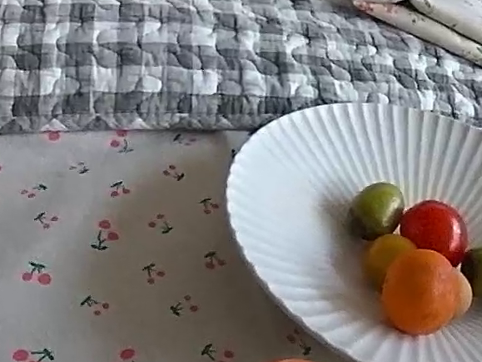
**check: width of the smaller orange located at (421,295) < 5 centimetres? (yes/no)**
yes

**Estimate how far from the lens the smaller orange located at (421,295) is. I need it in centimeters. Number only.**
26.1

